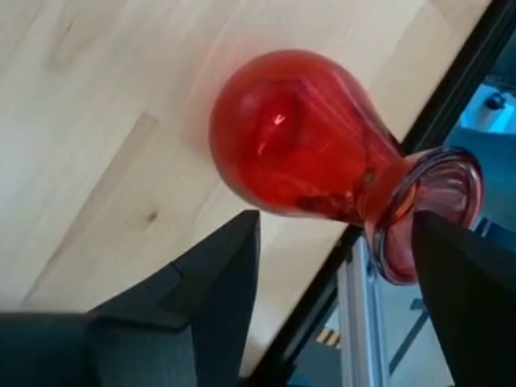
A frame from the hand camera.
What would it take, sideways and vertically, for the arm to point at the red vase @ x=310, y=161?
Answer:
0.005 metres left and 0.005 metres up
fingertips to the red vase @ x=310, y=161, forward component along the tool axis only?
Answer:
0.033 metres
